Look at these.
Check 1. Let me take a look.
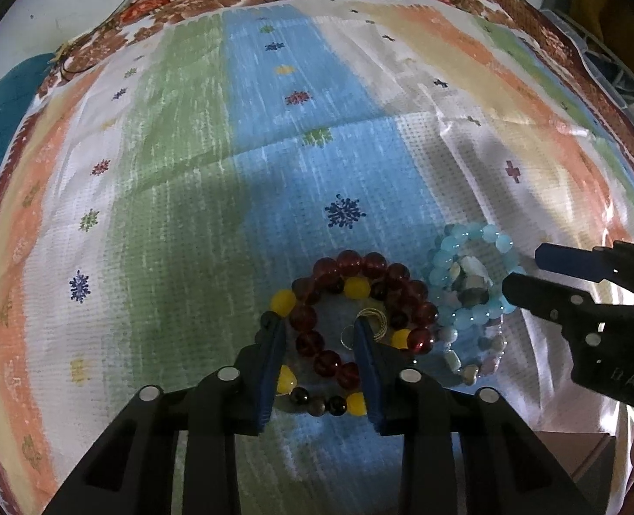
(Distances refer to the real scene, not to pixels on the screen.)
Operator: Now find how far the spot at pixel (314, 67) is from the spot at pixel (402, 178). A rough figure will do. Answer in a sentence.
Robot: The vector from the spot at pixel (402, 178) to the spot at pixel (314, 67) has a length of 15 centimeters.
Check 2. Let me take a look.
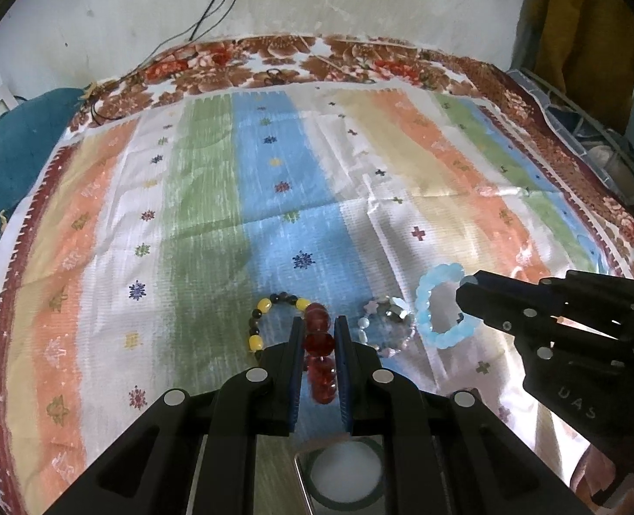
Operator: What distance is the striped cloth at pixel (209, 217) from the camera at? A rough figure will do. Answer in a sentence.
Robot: The striped cloth at pixel (209, 217) has a depth from the camera of 31 centimeters.
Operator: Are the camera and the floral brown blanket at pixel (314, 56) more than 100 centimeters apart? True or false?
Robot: false
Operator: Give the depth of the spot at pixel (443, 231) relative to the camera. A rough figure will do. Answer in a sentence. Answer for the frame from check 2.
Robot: Measured from the camera, the spot at pixel (443, 231) is 31 centimeters away.
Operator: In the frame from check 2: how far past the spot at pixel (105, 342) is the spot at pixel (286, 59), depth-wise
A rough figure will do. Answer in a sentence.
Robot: Depth-wise, the spot at pixel (286, 59) exceeds the spot at pixel (105, 342) by 40 centimeters.
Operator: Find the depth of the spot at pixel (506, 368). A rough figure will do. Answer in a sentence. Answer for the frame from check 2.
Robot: The spot at pixel (506, 368) has a depth from the camera of 21 centimeters.
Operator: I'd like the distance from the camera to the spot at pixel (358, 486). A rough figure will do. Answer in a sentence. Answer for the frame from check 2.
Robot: The spot at pixel (358, 486) lies at roughly 16 centimeters from the camera.
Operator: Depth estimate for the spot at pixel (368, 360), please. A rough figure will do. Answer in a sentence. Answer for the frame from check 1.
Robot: The distance between the lens and the spot at pixel (368, 360) is 9 centimeters.
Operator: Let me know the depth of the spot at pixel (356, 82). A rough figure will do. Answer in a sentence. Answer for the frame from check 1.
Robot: The spot at pixel (356, 82) is at a depth of 20 centimeters.
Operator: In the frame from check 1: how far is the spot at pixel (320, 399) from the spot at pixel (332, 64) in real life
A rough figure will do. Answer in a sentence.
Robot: The real-world distance between the spot at pixel (332, 64) and the spot at pixel (320, 399) is approximately 27 centimeters.
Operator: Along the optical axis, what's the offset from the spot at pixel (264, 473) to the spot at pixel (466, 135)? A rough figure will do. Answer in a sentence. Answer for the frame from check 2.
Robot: The offset in depth of the spot at pixel (466, 135) relative to the spot at pixel (264, 473) is 34 centimeters.
